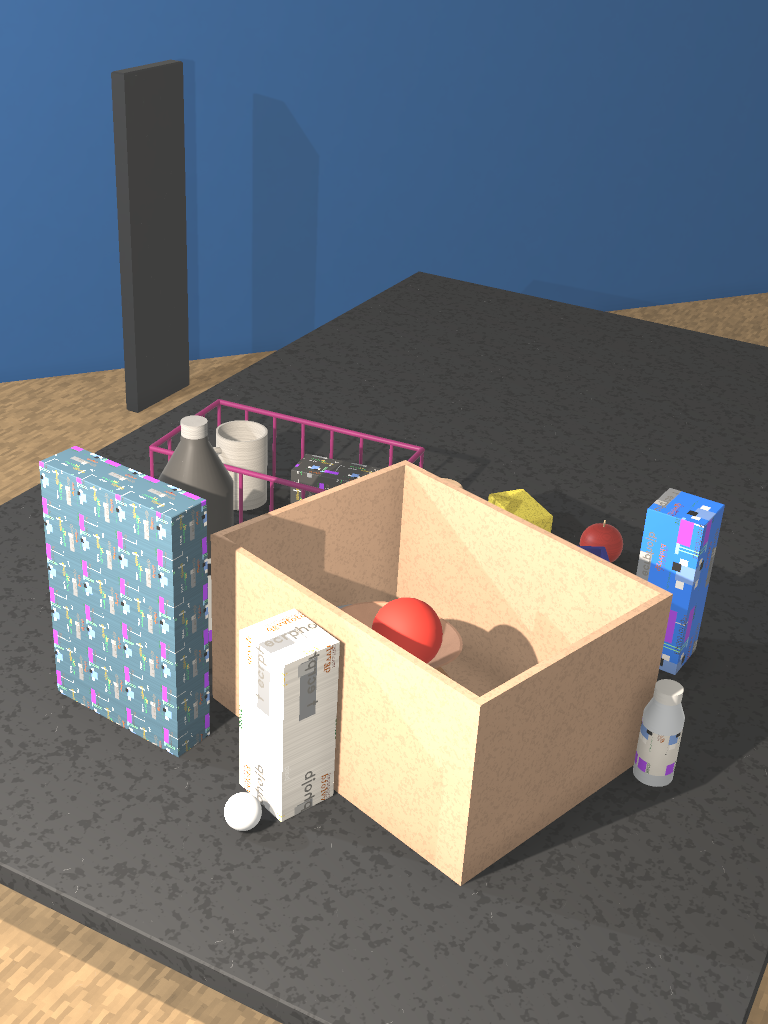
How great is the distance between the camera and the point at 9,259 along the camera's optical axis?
3829mm

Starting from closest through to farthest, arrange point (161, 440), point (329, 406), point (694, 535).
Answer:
point (694, 535) → point (161, 440) → point (329, 406)

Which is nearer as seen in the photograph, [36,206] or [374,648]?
[374,648]

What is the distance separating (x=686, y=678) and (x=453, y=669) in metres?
0.290

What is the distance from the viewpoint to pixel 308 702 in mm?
1291

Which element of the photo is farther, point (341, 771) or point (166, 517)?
point (341, 771)

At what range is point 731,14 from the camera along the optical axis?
14.785ft

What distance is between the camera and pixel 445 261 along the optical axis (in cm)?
446.9

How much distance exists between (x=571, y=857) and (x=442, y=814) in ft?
0.512

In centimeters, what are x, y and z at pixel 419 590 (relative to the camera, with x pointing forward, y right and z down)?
(164.6, 4.5, 10.0)

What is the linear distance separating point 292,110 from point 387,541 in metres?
2.701

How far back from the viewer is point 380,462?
6.862ft

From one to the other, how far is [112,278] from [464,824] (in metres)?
3.072

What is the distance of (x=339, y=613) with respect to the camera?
1.291m

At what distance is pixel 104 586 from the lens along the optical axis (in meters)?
1.385

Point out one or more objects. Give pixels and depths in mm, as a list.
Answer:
- ball (242, 811): 1305 mm

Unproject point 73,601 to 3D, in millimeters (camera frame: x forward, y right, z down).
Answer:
(1429, -343, 99)

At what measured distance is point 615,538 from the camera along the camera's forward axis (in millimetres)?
1812
